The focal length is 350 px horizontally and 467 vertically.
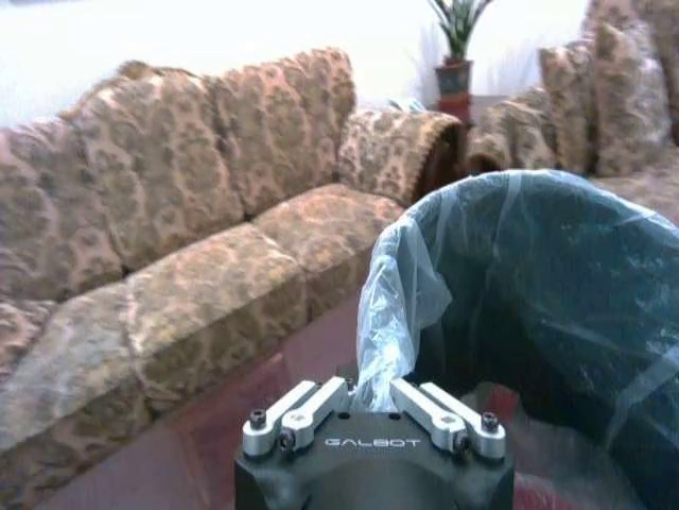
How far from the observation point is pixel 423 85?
8.432 feet

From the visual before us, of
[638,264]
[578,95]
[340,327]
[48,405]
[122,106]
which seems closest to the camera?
[638,264]

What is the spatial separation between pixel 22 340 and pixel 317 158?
1.277 meters

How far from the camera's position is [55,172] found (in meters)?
1.312

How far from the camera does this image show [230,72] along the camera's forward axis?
1605mm

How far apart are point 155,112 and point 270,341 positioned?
2.997 feet

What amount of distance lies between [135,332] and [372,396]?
1.133 meters

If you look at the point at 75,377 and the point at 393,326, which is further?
the point at 75,377

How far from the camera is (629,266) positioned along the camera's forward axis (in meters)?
0.227

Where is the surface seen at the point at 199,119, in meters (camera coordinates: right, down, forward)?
(-0.644, -0.468, 1.546)

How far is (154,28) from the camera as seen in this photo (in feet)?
5.358

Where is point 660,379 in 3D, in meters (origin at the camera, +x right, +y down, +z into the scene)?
(0.201, 0.058, 0.216)

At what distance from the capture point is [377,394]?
16.9 cm

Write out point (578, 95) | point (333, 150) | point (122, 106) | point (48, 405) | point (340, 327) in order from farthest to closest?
point (333, 150), point (122, 106), point (578, 95), point (48, 405), point (340, 327)

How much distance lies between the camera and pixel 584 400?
0.262m

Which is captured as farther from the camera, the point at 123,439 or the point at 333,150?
the point at 333,150

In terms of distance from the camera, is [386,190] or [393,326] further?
[386,190]

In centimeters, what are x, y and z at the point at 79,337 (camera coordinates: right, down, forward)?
(-85.0, 19.1, 110.1)

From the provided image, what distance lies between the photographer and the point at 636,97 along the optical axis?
1.199 metres

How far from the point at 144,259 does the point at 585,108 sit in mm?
1800

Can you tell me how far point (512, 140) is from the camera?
1341 millimetres

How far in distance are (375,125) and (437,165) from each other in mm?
359

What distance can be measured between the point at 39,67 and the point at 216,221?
0.852 m
